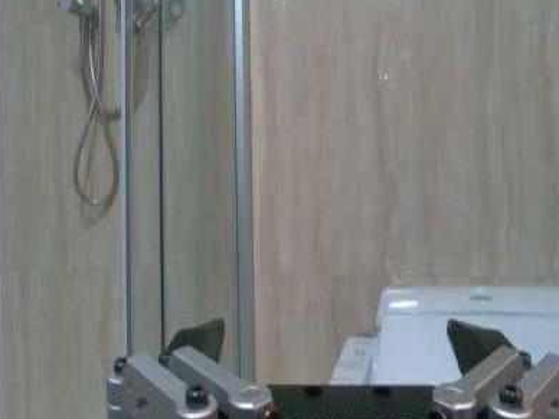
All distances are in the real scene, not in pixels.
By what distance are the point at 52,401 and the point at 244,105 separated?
90.1cm

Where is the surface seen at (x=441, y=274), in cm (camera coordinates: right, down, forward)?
(40.9, 12.2, 116.6)

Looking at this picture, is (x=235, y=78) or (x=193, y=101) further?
(x=235, y=78)

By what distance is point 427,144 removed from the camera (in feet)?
3.84

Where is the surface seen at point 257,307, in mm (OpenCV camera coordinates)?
(-59, 200, 1308)

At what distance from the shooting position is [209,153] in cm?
114.6

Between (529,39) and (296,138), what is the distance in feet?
2.02

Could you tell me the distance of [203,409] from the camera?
5.52 inches

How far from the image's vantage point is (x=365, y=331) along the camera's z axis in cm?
122.2

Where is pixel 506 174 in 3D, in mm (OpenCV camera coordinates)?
(558, -64, 1115)

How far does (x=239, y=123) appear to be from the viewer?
1287mm

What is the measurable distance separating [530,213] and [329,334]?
1.820 feet

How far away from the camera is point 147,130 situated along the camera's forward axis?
939 millimetres

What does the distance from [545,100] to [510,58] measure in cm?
11.2

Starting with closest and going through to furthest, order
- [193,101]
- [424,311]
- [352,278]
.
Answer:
1. [424,311]
2. [193,101]
3. [352,278]

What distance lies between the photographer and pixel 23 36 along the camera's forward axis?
1520 millimetres

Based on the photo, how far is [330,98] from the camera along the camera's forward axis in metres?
1.24

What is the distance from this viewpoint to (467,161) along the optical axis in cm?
114.2

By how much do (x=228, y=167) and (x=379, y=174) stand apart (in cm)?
39.6

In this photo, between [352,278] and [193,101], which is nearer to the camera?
[193,101]

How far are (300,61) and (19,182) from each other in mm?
937

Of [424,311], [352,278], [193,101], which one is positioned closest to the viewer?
[424,311]

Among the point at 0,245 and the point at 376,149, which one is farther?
the point at 0,245
